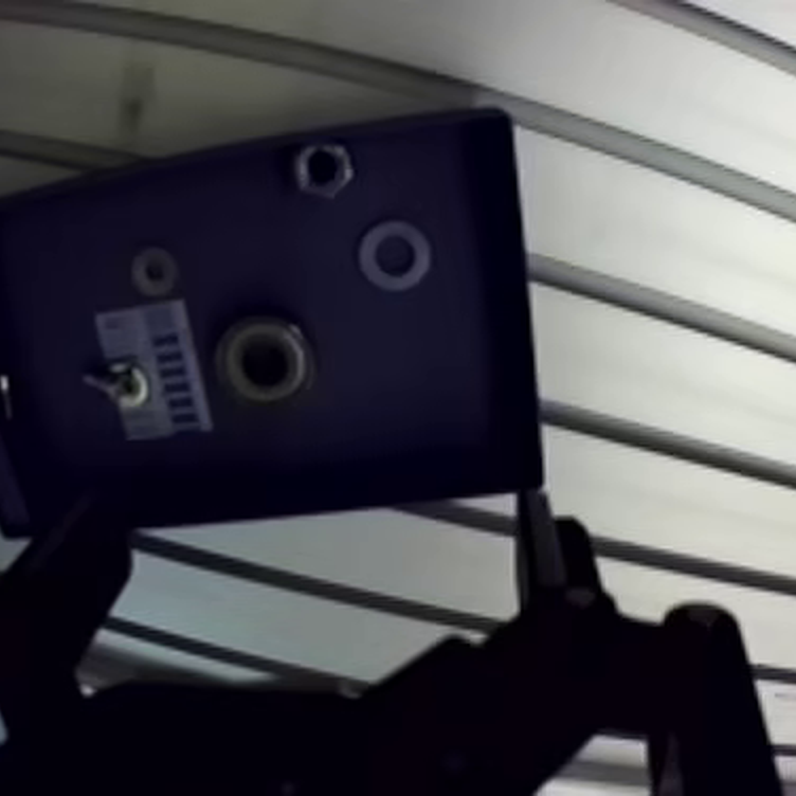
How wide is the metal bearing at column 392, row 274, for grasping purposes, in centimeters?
Approximately 2.3 cm.
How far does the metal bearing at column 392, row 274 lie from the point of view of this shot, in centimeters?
Approximately 26.4 cm.
